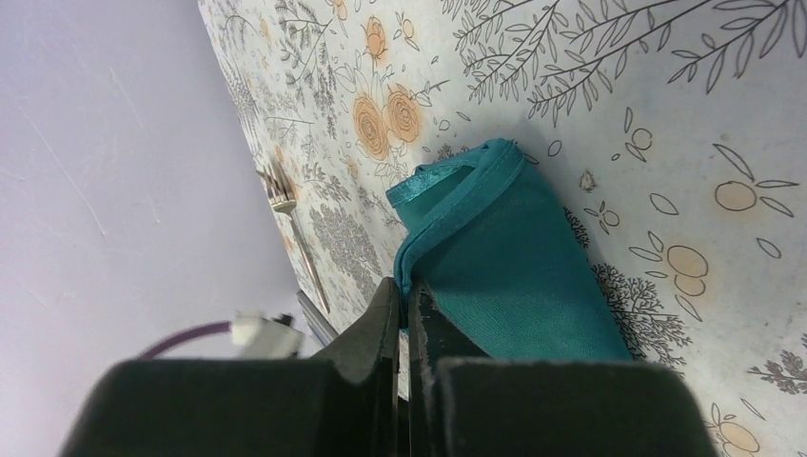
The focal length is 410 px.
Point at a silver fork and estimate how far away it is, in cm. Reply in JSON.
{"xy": [278, 188], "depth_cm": 46.6}
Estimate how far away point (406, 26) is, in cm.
17.8
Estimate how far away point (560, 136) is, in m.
0.135
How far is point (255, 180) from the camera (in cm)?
64.1
